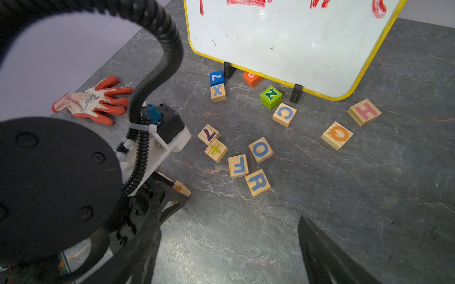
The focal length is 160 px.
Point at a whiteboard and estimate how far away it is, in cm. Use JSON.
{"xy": [313, 47], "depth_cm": 23.4}
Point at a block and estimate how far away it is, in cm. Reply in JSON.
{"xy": [337, 134], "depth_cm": 23.9}
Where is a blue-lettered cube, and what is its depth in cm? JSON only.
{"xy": [217, 78], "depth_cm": 33.5}
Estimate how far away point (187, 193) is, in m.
0.267
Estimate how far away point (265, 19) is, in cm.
25.2
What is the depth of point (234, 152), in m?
0.280
